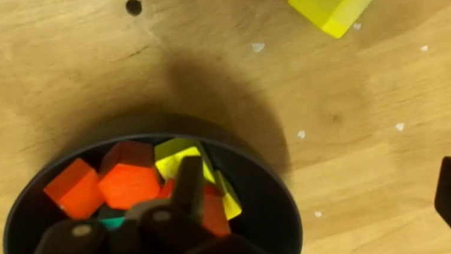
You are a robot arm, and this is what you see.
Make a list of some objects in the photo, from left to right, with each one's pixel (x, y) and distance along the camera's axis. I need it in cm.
1. orange wooden block: [76, 191]; 26.7 cm
2. orange wooden block: [127, 176]; 27.3 cm
3. yellow wooden block: [232, 208]; 30.3 cm

